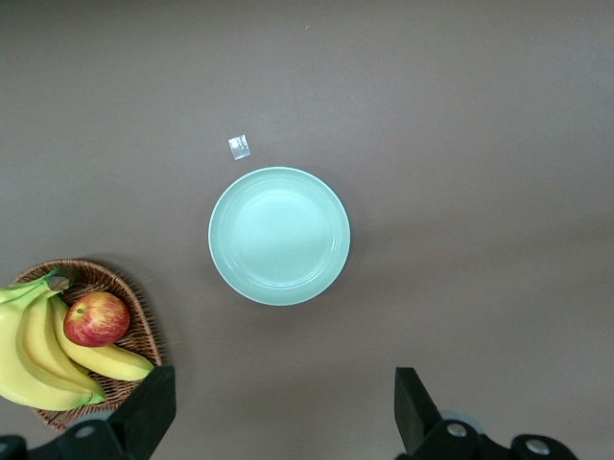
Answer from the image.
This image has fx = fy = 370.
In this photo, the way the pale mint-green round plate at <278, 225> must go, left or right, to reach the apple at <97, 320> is left.
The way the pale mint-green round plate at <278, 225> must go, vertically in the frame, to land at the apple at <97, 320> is down.
